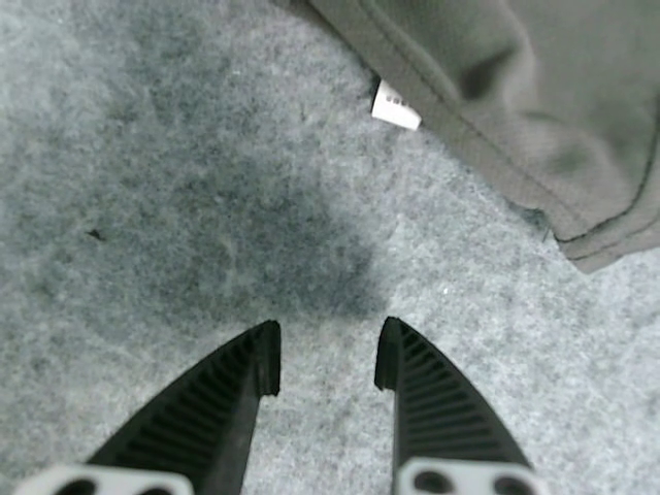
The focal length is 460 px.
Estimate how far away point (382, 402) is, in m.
0.135
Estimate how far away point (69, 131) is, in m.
0.132
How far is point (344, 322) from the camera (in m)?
0.135
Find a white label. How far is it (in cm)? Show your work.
Location: (397, 105)
Opposite edges: (374, 97), (416, 111)
Apparent size = sqrt((416 - 374)^2 + (111 - 97)^2) = 44 px
Real size ≈ 1.3 cm
Distance = focal length * real size / apparent size = 460 * 1.3 / 44 = 13.6 cm
